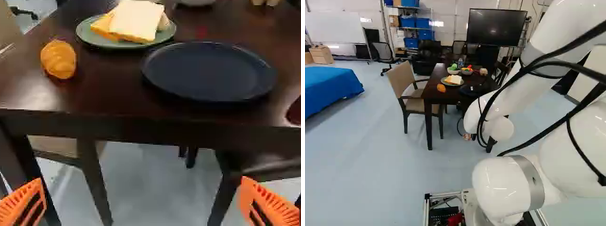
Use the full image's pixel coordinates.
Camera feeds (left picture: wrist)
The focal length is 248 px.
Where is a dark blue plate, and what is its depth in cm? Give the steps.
Location: (211, 75)
Edge pixels: (141, 69), (275, 77)
Size in pixels = √((275 - 141)² + (77 - 69)²) = 134 px
Real size ≈ 24.5 cm
Distance = focal length · real size / size in pixels = 248 · 24.5 / 134 = 45.3 cm
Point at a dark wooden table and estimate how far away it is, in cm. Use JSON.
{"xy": [111, 83], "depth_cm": 46.3}
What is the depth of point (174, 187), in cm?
115.3
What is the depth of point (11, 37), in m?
0.917
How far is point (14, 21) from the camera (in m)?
0.926
